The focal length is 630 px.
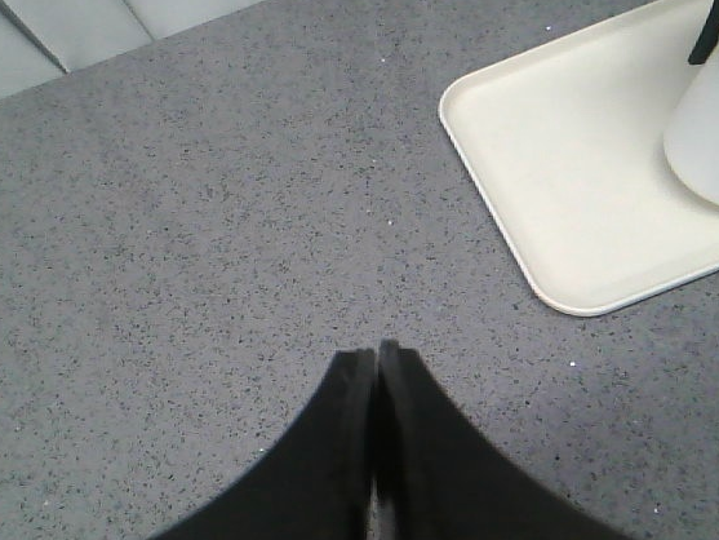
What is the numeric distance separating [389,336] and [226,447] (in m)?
0.120

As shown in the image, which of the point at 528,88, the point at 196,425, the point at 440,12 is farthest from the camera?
the point at 440,12

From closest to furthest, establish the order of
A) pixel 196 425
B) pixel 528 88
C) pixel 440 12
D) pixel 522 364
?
1. pixel 522 364
2. pixel 196 425
3. pixel 528 88
4. pixel 440 12

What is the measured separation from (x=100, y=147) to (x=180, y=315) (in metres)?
0.200

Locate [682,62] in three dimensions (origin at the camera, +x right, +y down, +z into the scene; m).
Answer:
(0.236, -0.152, 0.456)

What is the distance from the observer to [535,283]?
0.388m

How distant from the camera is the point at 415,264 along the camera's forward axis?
0.428 metres

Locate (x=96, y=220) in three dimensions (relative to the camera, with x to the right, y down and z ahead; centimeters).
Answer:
(-21.1, -4.0, 51.5)

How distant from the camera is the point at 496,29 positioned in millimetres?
520

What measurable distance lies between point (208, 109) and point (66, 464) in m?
0.301

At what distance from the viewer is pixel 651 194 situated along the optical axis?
40.9cm

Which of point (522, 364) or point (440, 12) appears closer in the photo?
point (522, 364)

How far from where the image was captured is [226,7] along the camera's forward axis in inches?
24.04

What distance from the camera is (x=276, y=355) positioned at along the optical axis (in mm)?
418

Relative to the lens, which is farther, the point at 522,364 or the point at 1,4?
the point at 1,4

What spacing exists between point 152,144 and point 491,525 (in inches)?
20.97

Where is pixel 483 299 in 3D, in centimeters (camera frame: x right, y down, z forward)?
(7.9, 1.9, 40.3)

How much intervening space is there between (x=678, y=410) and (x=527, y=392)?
79 millimetres

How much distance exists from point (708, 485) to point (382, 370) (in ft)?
0.951

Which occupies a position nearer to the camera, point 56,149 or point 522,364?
point 522,364

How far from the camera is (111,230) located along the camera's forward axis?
506 millimetres

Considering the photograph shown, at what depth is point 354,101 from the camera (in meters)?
0.517

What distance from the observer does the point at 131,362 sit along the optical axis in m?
0.441
